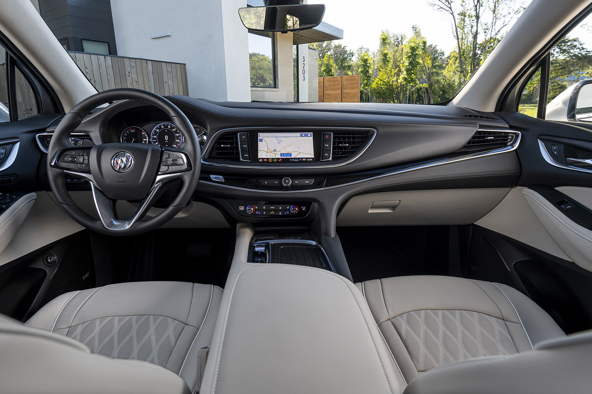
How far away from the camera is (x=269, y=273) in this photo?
996mm

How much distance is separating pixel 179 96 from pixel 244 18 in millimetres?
540

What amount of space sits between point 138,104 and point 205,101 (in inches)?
15.7

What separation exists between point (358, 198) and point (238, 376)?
4.93 feet

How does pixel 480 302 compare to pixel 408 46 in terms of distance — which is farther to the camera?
pixel 408 46

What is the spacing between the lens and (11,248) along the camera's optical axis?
5.29 ft

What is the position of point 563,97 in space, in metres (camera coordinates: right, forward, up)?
(1.46, 1.92, 0.55)

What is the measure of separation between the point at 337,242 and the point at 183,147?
87 cm

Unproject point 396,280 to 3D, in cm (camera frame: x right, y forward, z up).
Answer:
(44, 155, -36)

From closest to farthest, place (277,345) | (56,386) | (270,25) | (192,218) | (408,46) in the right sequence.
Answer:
1. (56,386)
2. (277,345)
3. (270,25)
4. (192,218)
5. (408,46)

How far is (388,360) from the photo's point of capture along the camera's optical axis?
700 millimetres

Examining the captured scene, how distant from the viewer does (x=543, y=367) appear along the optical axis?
1.26 feet

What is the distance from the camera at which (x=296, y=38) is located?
4.27m

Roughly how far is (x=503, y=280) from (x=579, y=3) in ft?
4.70

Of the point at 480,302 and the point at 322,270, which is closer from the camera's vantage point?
the point at 322,270

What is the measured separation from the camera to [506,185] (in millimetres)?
1976

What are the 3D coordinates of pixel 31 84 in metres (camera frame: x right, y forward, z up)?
(-1.52, 1.92, 0.65)

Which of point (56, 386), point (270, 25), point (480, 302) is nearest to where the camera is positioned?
point (56, 386)

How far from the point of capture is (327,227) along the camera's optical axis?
72.6 inches

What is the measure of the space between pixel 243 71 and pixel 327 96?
4874mm

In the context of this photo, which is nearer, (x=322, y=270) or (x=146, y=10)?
(x=322, y=270)

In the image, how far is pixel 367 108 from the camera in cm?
207

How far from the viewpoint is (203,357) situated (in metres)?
0.90
